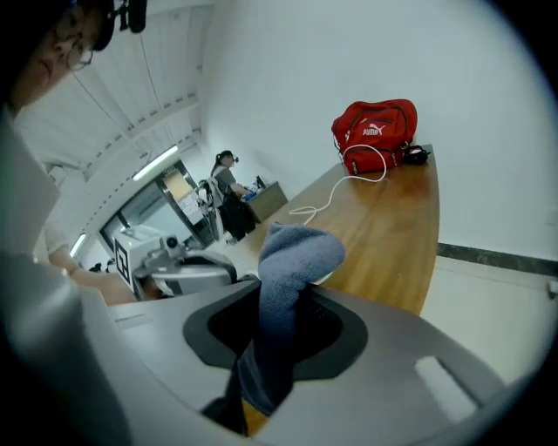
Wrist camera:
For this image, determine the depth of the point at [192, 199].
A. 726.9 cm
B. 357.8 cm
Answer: B
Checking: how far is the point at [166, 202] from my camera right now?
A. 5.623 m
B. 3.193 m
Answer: B
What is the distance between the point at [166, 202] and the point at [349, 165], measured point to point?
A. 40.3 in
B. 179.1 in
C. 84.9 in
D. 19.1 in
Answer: B
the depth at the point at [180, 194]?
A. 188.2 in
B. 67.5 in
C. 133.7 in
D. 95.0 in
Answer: C
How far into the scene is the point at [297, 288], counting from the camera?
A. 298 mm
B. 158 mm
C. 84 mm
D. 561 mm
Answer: C
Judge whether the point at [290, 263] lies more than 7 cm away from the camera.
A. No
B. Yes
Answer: B
